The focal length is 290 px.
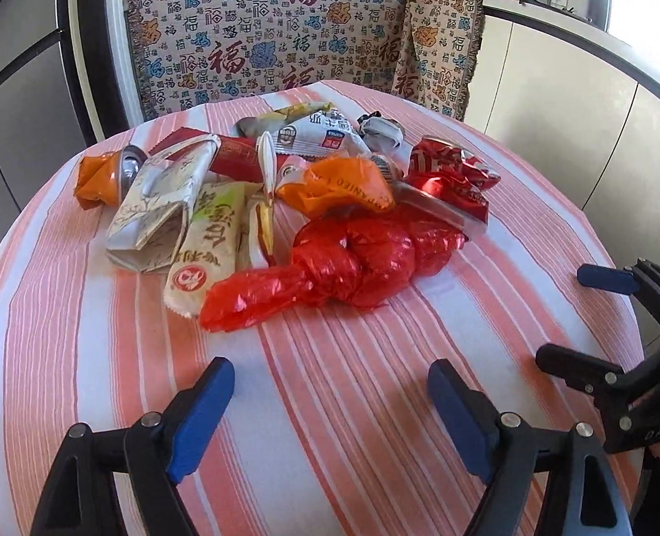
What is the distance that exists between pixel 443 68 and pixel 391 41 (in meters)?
0.25

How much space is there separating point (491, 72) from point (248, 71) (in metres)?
0.79

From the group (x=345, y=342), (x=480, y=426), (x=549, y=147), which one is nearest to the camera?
(x=480, y=426)

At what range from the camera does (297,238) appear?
13.3 centimetres

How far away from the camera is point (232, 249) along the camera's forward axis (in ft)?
0.43

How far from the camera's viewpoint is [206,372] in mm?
96

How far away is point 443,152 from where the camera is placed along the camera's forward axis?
14.0 cm

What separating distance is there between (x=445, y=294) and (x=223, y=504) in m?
0.15

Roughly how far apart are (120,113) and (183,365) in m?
0.92

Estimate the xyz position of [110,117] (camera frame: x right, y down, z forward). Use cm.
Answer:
(-67.2, -47.5, 59.9)

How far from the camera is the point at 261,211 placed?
0.443 feet

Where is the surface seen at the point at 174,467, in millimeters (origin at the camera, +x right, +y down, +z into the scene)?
(-41, 51, 53)

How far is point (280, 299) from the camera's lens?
11.1 cm

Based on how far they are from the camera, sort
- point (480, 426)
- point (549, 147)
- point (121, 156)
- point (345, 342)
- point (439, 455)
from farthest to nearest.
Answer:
1. point (549, 147)
2. point (121, 156)
3. point (345, 342)
4. point (439, 455)
5. point (480, 426)

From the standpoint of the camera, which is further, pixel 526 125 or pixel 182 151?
pixel 526 125

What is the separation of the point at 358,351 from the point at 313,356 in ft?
0.07

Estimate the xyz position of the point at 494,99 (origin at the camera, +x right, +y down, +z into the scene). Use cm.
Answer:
(52.5, -54.9, 69.3)

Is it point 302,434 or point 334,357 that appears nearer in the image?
point 302,434

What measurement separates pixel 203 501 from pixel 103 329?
0.347ft

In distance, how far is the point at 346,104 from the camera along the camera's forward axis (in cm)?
34.1

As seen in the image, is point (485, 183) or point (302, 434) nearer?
point (302, 434)

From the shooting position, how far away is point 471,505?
7.7 cm

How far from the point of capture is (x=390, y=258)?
12.6cm
